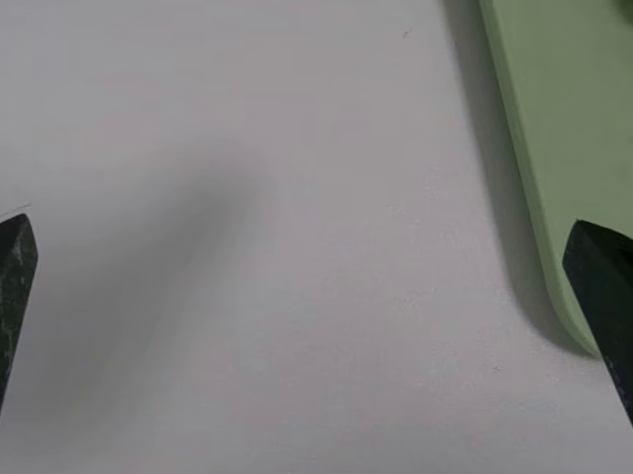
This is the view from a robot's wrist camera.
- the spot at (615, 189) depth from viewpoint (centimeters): 23.2
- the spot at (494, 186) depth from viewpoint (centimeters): 22.6
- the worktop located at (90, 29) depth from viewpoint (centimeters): 20.1
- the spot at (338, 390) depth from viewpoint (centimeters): 21.2
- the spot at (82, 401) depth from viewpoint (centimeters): 19.6
